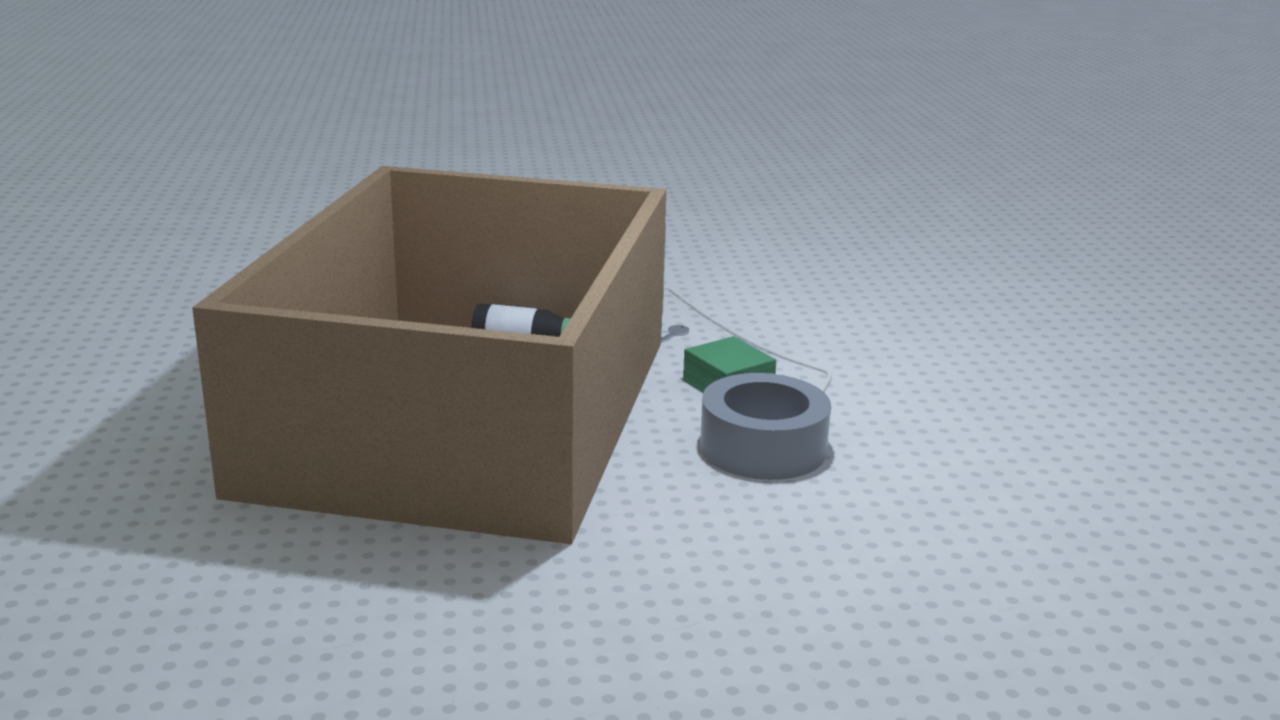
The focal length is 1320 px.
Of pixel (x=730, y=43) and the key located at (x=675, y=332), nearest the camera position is the key located at (x=675, y=332).
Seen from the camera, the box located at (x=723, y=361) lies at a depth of 4 feet.
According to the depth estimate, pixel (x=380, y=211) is 4 feet from the camera.
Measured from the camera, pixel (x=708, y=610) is 3 feet away.
